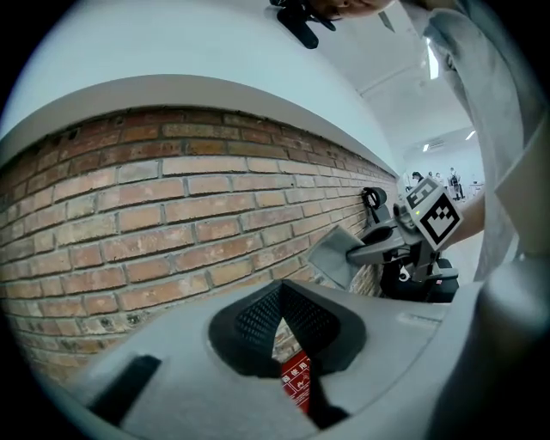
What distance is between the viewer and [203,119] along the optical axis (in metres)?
0.310

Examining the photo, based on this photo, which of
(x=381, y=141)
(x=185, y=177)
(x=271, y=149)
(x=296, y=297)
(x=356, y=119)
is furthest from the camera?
(x=381, y=141)

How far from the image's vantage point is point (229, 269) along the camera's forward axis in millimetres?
319

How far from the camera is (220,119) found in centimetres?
34.2

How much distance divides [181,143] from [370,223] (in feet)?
3.963

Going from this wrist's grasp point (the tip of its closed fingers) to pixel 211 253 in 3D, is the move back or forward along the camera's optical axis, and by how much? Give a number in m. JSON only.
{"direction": "forward", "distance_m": 0.190}

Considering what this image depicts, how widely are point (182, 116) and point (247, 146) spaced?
22.6 centimetres

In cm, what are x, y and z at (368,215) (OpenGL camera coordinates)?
(70.7, 2.6, -88.3)

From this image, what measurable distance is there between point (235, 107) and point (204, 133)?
124mm

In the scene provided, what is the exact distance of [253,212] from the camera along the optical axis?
0.379 meters

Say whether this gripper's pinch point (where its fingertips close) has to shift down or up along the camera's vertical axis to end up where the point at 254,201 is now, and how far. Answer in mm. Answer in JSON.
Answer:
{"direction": "up", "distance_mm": 105}

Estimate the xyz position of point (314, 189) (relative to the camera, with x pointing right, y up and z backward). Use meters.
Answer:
(0.162, 0.127, -0.545)

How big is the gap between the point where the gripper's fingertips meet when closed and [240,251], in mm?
257

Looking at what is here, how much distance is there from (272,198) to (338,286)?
12.32 inches

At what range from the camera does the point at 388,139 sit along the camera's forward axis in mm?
1627

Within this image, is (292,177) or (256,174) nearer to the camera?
(256,174)

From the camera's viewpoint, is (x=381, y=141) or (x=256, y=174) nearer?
(x=256, y=174)

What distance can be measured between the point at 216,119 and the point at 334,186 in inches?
23.87

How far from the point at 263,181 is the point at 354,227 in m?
0.627

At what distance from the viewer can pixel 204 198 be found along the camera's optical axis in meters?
0.305

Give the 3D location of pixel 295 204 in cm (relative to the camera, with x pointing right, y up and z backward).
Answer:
(6.8, 5.4, -47.7)

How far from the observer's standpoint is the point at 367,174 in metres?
1.025

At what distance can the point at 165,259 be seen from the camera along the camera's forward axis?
0.778 feet

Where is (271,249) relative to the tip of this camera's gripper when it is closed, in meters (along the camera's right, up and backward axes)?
(-0.026, -0.043, -0.285)

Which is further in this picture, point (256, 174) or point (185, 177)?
point (256, 174)

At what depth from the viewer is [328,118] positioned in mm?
448

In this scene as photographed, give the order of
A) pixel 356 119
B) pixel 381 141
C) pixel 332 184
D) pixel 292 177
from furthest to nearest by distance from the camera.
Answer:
pixel 381 141 → pixel 356 119 → pixel 332 184 → pixel 292 177
